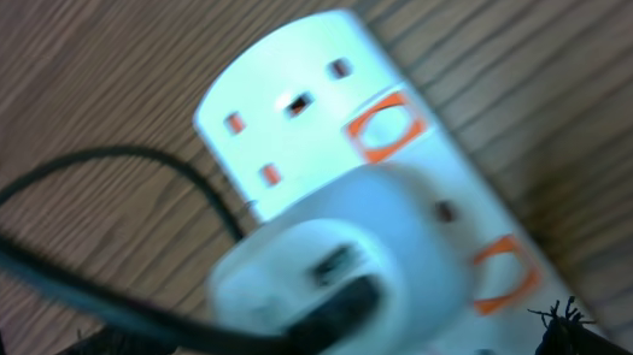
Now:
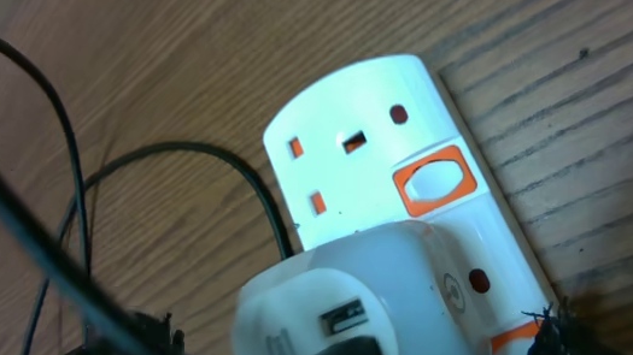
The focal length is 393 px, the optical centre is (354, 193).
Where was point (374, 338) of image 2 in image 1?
[371, 275]
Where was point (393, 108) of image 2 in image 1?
[332, 64]
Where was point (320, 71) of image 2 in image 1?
[241, 46]
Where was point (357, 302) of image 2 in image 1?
[343, 248]
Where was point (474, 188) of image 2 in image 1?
[424, 127]
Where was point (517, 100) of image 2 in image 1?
[445, 43]
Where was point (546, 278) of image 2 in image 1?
[504, 200]
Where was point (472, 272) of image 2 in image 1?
[439, 203]
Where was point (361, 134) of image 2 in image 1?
[304, 95]
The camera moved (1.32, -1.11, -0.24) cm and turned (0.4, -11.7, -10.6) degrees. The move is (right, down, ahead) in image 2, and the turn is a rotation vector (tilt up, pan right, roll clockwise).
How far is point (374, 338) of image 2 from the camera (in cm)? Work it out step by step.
In image 1: (371, 275)
Lens distortion: small
With the camera's turn undone = (371, 275) rotated by (-0.4, 11.7, 10.6) degrees = (437, 289)
Disparity in x = 437 - 374 = 63 px
Pixels from centre = 437 - 354 = 83 px
Depth = (focal length · move right - pixels from centre · move ahead) / disparity = (393 · 1.32 - 83 · (-0.24)) / 63 = (518.76 - (-19.92)) / 63 = 538.68 / 63 = 8.6 cm
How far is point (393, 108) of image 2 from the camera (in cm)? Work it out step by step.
In image 1: (332, 64)
Lens distortion: small
With the camera's turn undone = (332, 64) rotated by (-0.4, 11.7, 10.6) degrees = (437, 71)
Disparity in x = 437 - 393 = 44 px
Pixels from centre = 437 - 354 = 83 px
Depth = (focal length · move right - pixels from centre · move ahead) / disparity = (393 · 1.32 - 83 · (-0.24)) / 44 = (518.76 - (-19.92)) / 44 = 538.68 / 44 = 12.2 cm
